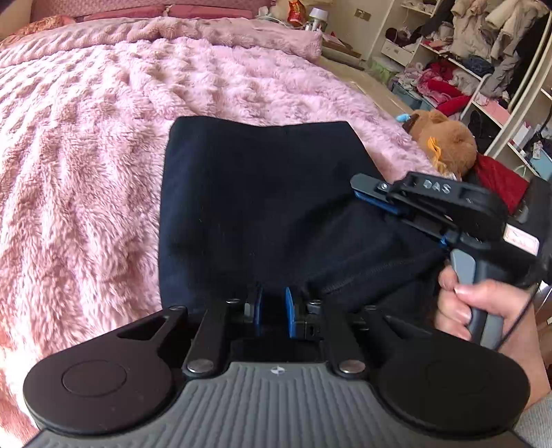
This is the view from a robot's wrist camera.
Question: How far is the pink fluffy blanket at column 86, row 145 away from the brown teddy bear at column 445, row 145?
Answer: They're about 64 centimetres apart.

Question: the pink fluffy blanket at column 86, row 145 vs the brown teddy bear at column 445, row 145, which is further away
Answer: The brown teddy bear, I'd say.

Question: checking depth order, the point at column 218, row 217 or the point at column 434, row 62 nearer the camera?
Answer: The point at column 218, row 217 is in front.

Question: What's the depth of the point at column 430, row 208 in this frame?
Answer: 18 centimetres or so.

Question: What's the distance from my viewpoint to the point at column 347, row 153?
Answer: Depth: 26 centimetres.

